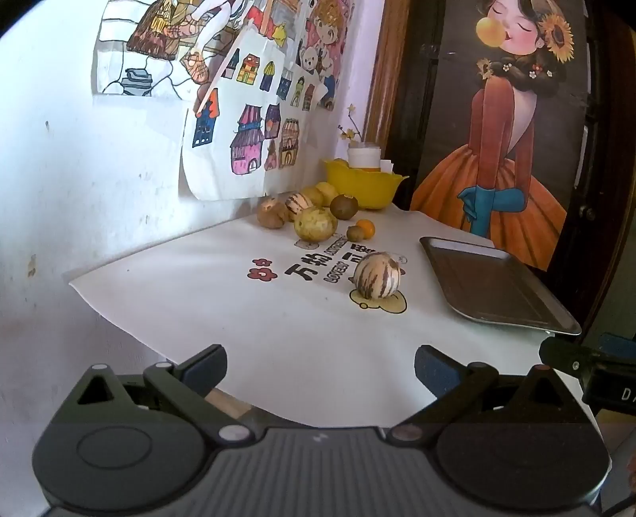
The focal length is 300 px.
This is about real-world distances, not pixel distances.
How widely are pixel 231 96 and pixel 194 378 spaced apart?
37.9 centimetres

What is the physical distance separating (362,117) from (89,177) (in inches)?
29.03

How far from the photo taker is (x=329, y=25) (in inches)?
19.56

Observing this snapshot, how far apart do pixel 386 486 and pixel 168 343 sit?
0.187 m

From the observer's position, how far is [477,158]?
856 millimetres

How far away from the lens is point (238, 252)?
34.6 cm

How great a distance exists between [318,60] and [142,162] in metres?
0.474

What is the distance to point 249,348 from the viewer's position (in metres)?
0.202

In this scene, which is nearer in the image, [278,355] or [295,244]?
[278,355]

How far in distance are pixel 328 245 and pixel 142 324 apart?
0.937 feet

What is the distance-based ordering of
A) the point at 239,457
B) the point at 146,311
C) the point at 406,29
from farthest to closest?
1. the point at 406,29
2. the point at 146,311
3. the point at 239,457

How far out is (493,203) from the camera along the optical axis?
0.889 meters

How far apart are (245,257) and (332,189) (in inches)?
14.77

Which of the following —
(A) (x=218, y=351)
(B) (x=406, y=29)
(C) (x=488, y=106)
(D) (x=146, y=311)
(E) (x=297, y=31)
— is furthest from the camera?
(C) (x=488, y=106)

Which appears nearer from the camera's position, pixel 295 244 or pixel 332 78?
pixel 295 244

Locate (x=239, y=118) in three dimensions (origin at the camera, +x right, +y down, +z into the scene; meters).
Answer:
(-0.118, -0.228, 0.373)

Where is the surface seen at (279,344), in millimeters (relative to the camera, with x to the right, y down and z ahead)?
(-30, 50, 211)

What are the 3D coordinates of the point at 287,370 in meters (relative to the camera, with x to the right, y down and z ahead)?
(-0.022, 0.063, 0.189)

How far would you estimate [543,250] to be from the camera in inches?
34.15

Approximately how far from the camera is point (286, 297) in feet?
0.896

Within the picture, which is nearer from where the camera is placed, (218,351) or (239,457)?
(239,457)

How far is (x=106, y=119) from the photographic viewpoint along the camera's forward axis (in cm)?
19.3

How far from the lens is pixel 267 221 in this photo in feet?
1.438
